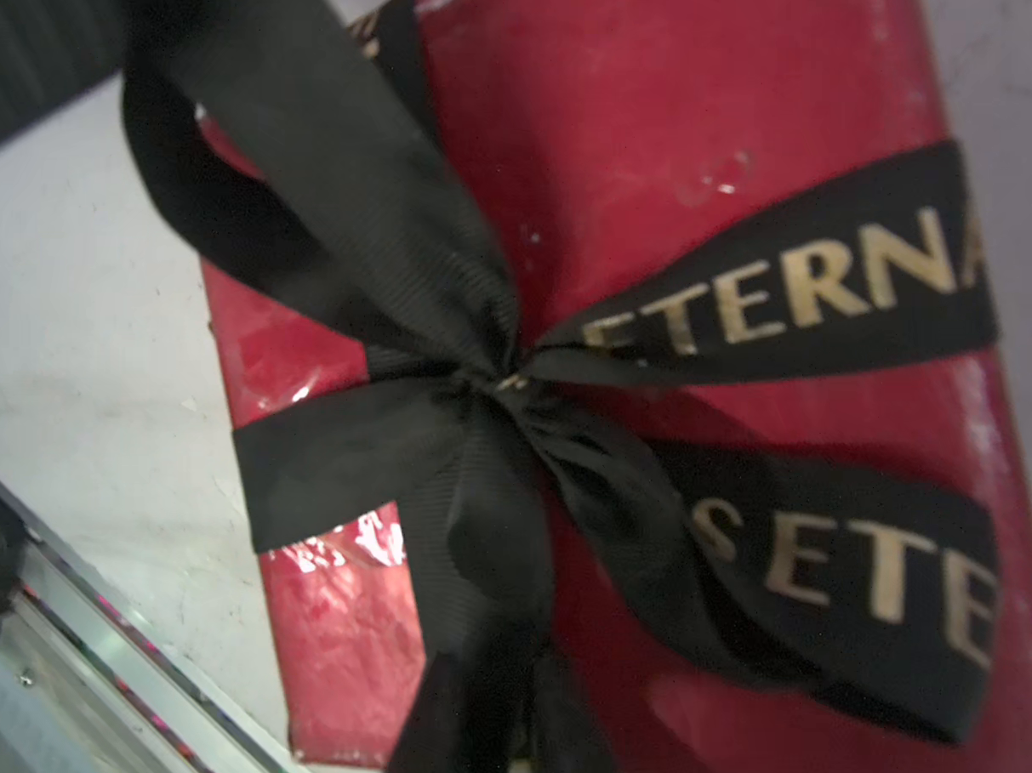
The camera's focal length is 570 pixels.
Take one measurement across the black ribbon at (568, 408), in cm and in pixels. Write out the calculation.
Physical size ~ 12.6 cm
Edge pixels: (247, 500), (986, 289)
Apparent size = sqrt((986 - 247)**2 + (500 - 289)**2) = 769 px
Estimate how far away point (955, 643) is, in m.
0.063
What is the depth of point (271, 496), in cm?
11.5
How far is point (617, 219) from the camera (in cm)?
8.8
